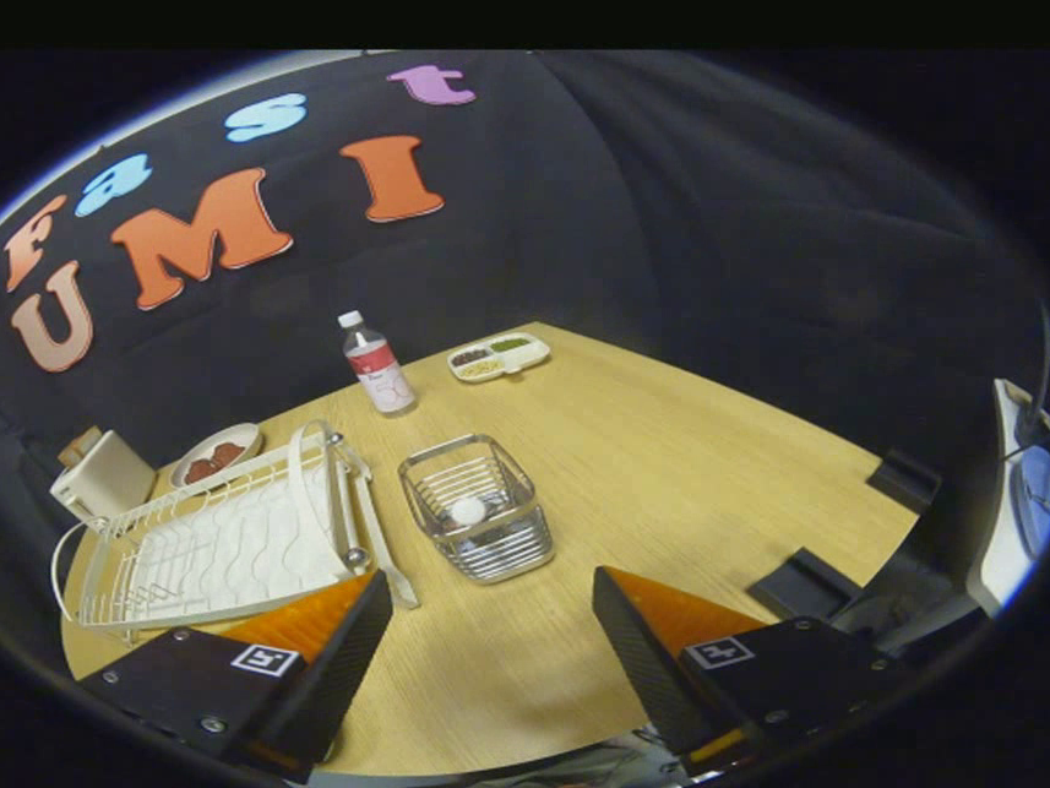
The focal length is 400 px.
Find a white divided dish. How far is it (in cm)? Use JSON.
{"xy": [506, 362], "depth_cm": 60.9}
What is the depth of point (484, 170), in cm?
60.9
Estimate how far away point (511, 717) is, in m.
0.186
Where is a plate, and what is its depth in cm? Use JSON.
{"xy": [245, 429], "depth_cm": 65.4}
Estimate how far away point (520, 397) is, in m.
0.528
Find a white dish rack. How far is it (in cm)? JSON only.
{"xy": [245, 539], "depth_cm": 38.5}
